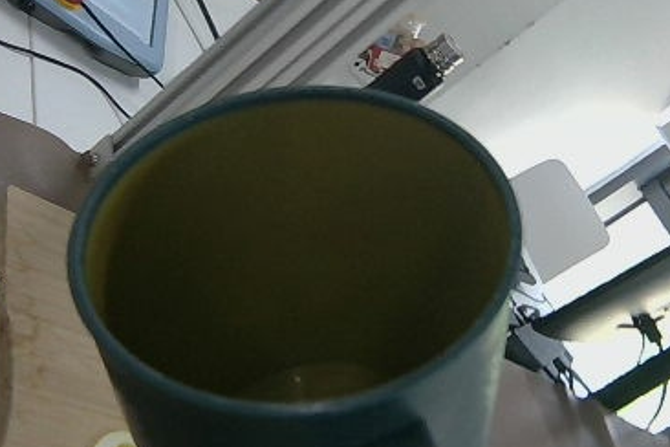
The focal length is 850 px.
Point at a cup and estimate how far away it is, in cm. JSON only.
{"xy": [291, 261], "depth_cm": 18.5}
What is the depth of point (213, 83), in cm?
55.4
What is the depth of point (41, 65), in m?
0.78
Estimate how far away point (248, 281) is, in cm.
18.5
